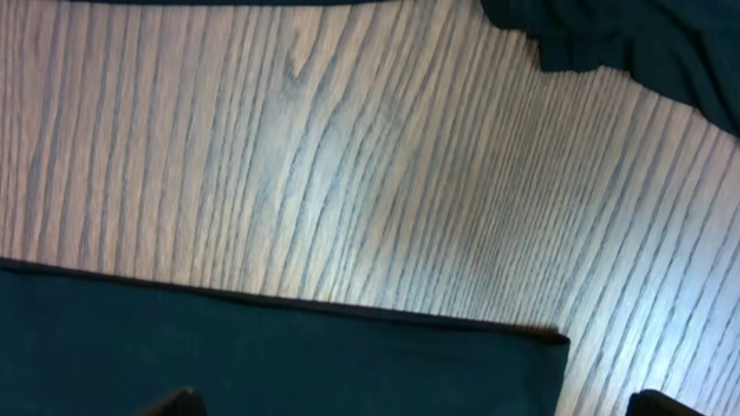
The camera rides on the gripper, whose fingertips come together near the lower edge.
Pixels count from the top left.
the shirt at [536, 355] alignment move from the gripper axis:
right 6.4cm, then down 8.1cm
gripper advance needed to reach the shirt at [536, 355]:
12.3cm
